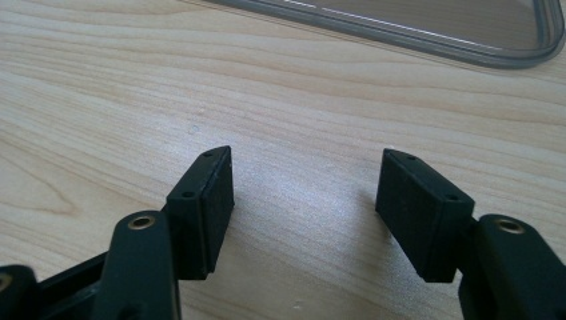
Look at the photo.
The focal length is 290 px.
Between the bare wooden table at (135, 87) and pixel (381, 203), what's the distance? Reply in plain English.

Approximately 12.3 cm.

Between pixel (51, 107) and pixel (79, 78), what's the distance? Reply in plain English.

Approximately 2.0 cm.

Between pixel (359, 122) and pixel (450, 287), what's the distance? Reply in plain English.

Approximately 7.5 cm.

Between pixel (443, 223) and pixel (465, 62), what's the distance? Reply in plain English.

Approximately 12.9 cm.

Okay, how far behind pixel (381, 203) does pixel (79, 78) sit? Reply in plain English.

By about 3.7 cm.

